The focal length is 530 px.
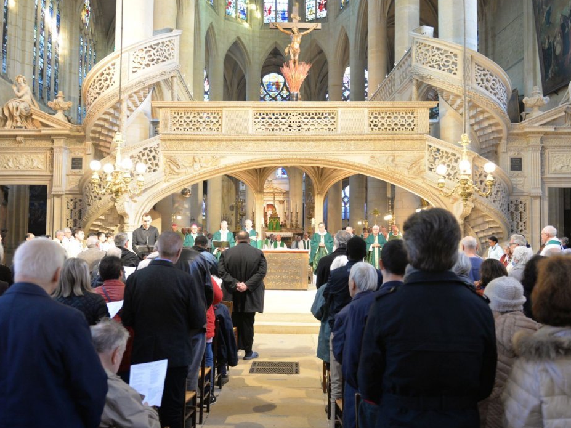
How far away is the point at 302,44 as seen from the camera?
3058 centimetres

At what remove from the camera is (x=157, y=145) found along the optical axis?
12479 millimetres

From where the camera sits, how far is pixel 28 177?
13.5m

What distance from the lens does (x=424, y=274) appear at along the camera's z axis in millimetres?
1927

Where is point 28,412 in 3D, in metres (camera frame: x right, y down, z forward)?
(-0.87, 0.67, 1.77)

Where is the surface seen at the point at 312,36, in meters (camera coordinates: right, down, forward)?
(1.51, -9.91, 29.64)

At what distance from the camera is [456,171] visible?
12004 mm

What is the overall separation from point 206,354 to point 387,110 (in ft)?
29.5

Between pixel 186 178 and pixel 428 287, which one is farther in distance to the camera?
pixel 186 178

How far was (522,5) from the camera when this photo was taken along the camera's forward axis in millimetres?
20500

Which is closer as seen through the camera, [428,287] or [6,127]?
[428,287]

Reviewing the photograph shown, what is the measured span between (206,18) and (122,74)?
1577 centimetres

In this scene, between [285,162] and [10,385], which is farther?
[285,162]

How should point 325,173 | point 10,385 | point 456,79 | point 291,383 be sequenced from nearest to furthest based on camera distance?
point 10,385
point 291,383
point 456,79
point 325,173

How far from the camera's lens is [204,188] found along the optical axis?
3552 cm

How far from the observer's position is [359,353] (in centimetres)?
256

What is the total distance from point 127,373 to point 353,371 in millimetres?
1671

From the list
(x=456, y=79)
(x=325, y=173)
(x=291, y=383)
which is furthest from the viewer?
(x=325, y=173)

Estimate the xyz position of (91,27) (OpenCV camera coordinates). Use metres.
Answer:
(-10.15, -9.76, 27.56)

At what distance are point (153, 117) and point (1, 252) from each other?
11.8 metres

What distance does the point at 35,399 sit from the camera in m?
1.78

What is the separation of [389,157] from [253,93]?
1796 centimetres

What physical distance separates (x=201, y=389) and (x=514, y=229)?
10.3 m
